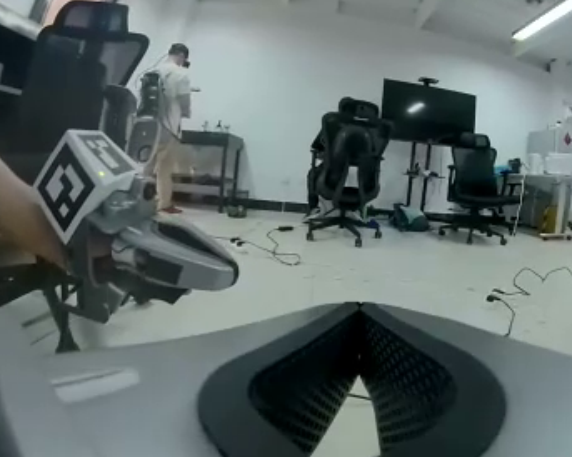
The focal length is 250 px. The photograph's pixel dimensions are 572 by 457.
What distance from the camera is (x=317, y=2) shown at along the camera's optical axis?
2618 millimetres

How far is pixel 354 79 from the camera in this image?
274.8 centimetres

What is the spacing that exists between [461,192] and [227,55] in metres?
3.360

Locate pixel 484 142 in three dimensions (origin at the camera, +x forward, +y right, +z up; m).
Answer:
(2.063, 2.136, 0.912)

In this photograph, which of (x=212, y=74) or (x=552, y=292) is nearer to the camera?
(x=552, y=292)

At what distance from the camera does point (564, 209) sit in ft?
6.094

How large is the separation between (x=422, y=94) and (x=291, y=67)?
66.97 inches

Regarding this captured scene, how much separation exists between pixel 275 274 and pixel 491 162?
2578 mm

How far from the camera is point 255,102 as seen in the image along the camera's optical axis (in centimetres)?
299.7

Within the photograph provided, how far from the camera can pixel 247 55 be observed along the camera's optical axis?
290.2 centimetres

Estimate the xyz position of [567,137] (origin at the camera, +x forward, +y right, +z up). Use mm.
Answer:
(1900, 3821, 1157)

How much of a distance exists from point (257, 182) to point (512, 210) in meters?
3.715

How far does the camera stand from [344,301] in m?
1.067

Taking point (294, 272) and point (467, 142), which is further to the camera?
point (467, 142)

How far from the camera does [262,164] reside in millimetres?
3149

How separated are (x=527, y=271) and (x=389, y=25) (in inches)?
133.43

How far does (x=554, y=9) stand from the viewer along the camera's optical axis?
3.040ft

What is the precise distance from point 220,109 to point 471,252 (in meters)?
3.226

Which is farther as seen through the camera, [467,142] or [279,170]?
[279,170]

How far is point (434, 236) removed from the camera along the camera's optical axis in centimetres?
219.8

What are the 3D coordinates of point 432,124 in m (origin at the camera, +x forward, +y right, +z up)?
(2.394, 1.658, 1.203)
